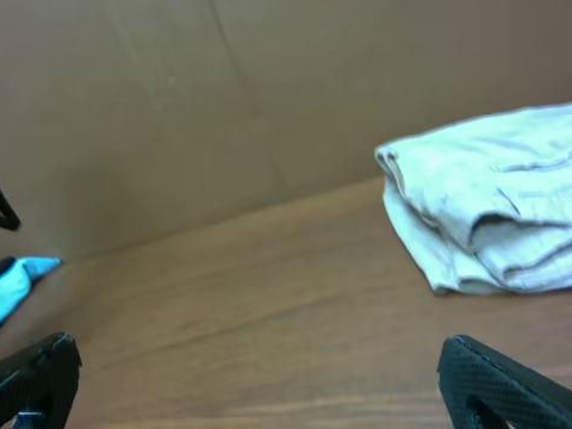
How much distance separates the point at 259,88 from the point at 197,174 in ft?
0.575

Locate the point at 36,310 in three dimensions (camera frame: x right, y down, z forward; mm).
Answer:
(-407, 157, 600)

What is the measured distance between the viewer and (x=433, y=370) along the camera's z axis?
293mm

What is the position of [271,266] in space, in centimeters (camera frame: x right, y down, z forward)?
(-2.0, 6.5, 49.0)

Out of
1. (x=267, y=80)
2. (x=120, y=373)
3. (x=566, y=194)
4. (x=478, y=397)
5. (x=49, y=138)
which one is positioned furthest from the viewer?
(x=49, y=138)

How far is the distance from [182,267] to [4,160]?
1.284ft

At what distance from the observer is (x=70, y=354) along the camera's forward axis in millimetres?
89

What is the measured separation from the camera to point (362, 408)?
283 mm

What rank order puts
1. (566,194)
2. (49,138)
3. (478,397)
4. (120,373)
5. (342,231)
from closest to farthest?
(478,397) < (566,194) < (120,373) < (342,231) < (49,138)

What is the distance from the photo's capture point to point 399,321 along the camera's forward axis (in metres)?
0.344

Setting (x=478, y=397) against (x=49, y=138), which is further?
(x=49, y=138)

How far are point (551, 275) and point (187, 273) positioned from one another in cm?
41.9

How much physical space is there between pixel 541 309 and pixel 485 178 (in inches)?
5.54

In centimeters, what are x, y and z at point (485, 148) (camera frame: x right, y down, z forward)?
(21.8, -7.3, 43.8)

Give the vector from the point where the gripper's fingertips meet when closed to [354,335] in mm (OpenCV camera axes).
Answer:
(67, 72, 252)

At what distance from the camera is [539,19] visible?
518 mm

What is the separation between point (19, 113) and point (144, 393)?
511 mm

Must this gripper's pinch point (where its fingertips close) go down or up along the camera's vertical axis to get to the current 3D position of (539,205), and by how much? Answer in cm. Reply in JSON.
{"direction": "up", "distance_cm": 4.2}

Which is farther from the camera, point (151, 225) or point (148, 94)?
point (151, 225)

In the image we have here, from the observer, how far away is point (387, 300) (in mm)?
371

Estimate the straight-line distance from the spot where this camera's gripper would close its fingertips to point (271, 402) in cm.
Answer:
24.6

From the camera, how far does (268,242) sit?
54.5 centimetres

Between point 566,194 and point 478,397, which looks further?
point 566,194

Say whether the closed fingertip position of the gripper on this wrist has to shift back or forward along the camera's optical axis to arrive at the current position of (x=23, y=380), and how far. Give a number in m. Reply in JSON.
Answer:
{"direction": "back", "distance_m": 0.024}

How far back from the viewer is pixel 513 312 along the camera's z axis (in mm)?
316

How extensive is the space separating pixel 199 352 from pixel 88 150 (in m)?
0.419

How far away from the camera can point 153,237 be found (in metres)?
0.701
